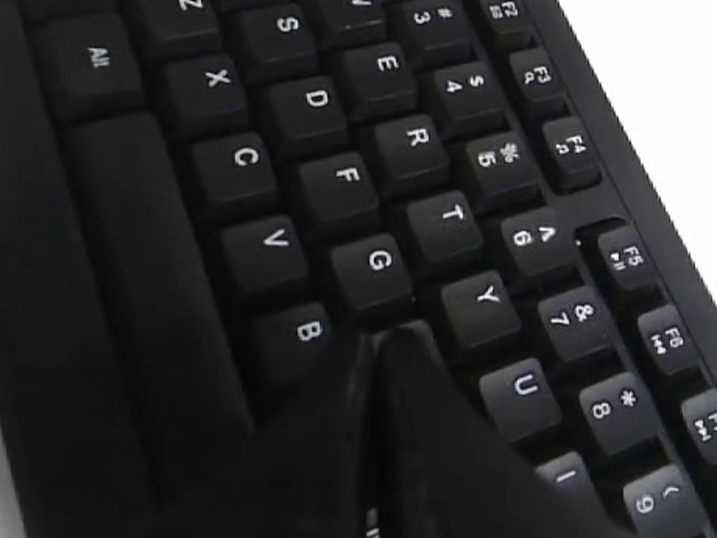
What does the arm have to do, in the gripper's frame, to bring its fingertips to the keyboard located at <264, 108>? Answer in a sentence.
Go 0.9in to the left, 1.5in up and 2.3in forward.

